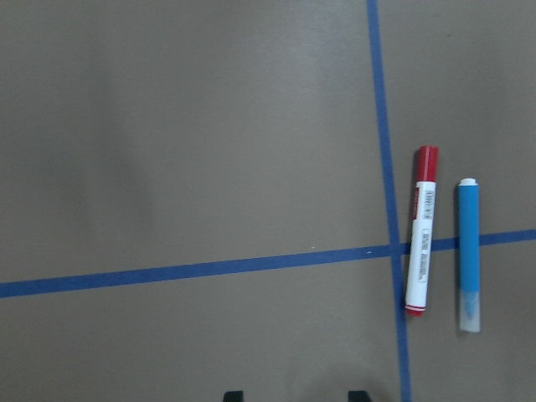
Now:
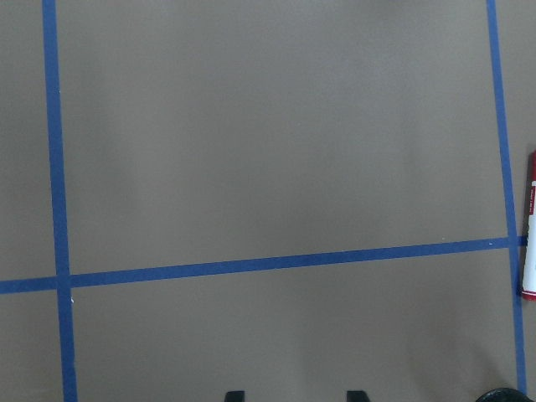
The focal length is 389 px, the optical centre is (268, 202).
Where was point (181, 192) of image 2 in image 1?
out of view
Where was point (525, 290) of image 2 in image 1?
[408, 304]
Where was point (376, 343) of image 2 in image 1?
[236, 370]
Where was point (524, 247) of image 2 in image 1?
[408, 255]
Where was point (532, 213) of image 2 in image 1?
[415, 217]
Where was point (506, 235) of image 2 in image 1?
[387, 243]
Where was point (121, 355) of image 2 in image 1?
out of view
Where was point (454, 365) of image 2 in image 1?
[328, 390]
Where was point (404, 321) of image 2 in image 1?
[270, 342]
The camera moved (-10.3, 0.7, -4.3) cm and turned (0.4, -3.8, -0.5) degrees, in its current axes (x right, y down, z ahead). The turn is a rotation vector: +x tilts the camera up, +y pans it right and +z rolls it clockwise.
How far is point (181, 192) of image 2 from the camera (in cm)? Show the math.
In image 1: out of view, so can't triangulate
Estimated depth ≈ 32.2 cm
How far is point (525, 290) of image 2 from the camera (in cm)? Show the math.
In image 1: (408, 304)
Lens distortion: small
Without the rotation = (408, 304) rotated by (-0.4, 3.8, 0.5) degrees = (437, 311)
Parallax in x = 437 - 525 = -88 px
Pixels from centre = 437 - 268 = 169 px
Depth = (focal length * move right - pixels from centre * move ahead) / parallax = (389 * (-10.3) - 169 * (-4.3)) / (-88) = (-4006.7 - (-726.7)) / (-88) = -3280 / (-88) = 37.3 cm
